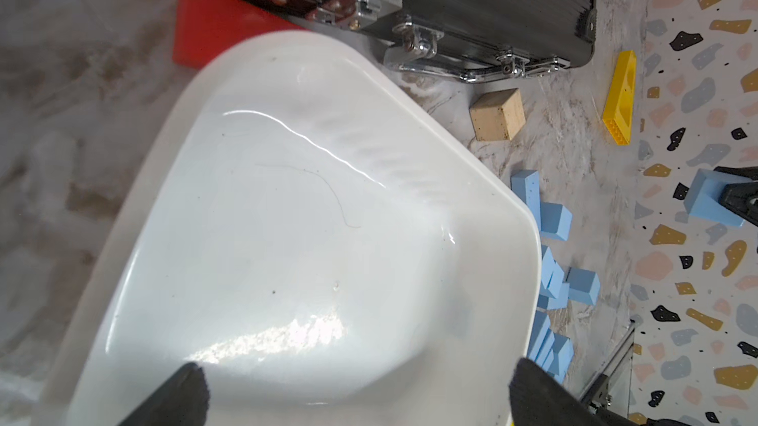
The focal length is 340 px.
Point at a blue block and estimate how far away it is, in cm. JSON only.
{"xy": [707, 186], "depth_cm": 26.5}
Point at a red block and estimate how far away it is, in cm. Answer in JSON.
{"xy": [220, 21], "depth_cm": 13.8}
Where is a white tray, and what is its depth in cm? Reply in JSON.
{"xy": [321, 253], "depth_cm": 19.1}
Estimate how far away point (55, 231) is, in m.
0.121
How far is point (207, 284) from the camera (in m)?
0.152
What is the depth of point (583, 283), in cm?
43.8
